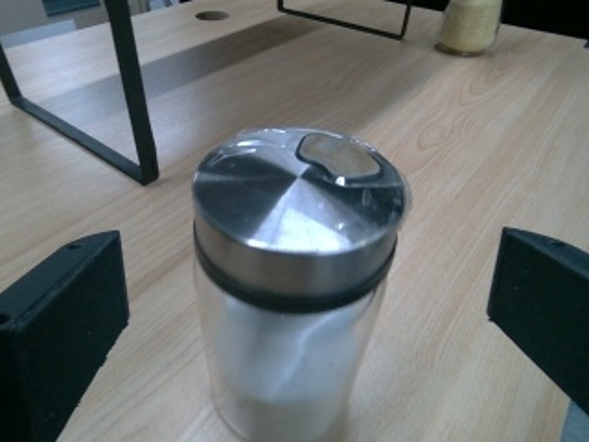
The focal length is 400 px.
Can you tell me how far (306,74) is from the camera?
20.92 inches

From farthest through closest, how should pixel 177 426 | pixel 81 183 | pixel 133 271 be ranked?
pixel 81 183, pixel 133 271, pixel 177 426

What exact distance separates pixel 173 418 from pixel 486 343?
171 mm

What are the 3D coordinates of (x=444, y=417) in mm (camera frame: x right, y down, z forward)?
(71, 94, 196)

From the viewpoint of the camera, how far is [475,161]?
0.374 metres

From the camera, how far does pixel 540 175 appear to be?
1.180 ft

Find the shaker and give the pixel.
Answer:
(295, 277)

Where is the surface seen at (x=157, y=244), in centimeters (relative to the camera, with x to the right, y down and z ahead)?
(-9.6, 1.6, 27.2)

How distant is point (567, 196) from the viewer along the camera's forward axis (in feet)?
1.112

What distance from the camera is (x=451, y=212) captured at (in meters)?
0.315

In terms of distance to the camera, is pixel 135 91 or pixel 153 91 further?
pixel 153 91

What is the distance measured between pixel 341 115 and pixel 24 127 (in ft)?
1.089

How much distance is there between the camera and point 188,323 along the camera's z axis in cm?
22.5

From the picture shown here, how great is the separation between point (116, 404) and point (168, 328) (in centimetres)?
4.7

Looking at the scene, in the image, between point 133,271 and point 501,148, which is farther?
point 501,148

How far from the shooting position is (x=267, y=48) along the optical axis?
1.993 feet

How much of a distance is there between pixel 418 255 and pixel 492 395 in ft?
0.317

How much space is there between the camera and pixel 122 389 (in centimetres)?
19.3
